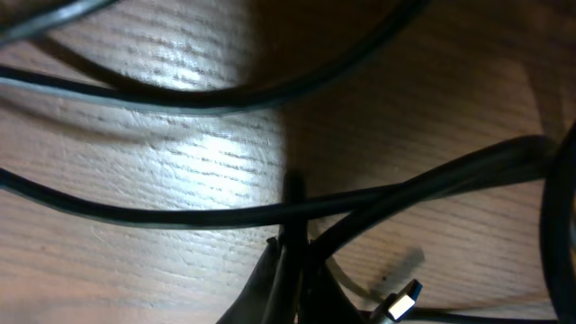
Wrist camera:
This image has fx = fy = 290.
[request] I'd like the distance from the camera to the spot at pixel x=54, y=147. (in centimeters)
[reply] 8.8
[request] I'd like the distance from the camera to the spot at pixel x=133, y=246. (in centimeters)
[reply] 11.5
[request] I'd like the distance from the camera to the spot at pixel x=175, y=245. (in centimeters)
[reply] 11.4
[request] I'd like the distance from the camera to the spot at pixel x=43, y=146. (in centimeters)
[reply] 8.8
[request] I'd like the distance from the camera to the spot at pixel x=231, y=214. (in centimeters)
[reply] 9.9
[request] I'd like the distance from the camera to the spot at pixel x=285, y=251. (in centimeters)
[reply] 8.4
